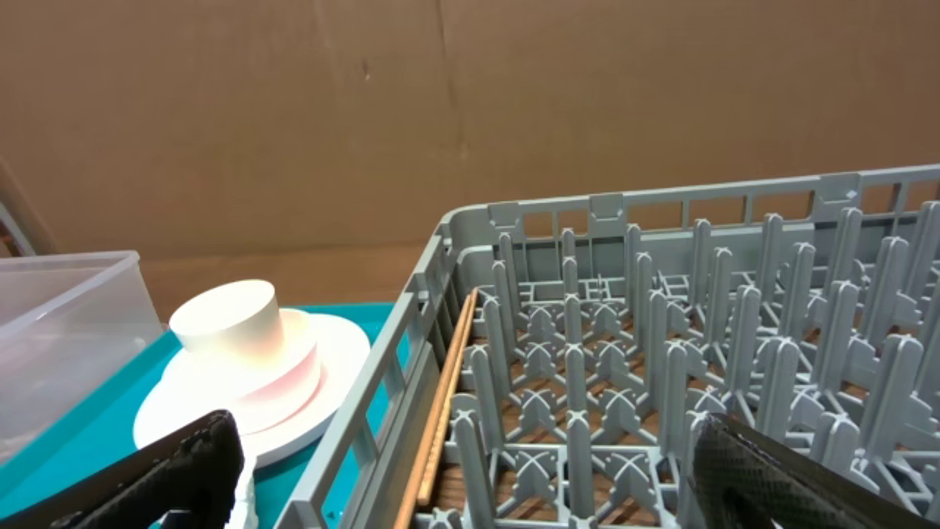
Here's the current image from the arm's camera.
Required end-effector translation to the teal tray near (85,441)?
31.2 cm left; 22.2 cm down; 21.6 cm forward
